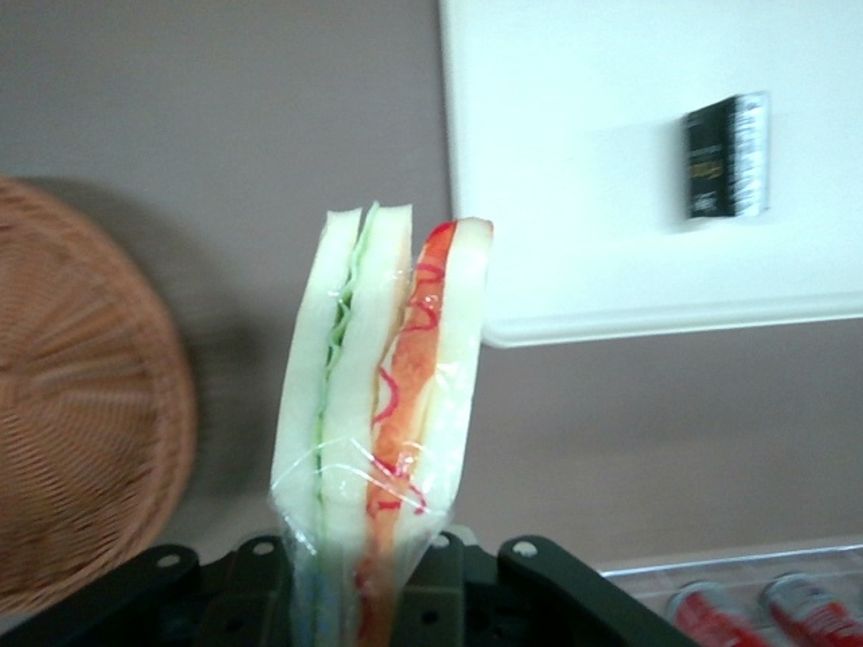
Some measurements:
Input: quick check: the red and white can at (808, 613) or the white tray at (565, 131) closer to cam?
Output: The white tray is closer to the camera.
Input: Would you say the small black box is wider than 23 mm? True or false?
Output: True.
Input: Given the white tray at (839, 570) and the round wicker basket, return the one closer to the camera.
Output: The round wicker basket.
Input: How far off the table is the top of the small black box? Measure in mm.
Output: It reaches 67 mm.
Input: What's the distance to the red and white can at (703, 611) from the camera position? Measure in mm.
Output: The camera is 420 mm from the red and white can at (703, 611).
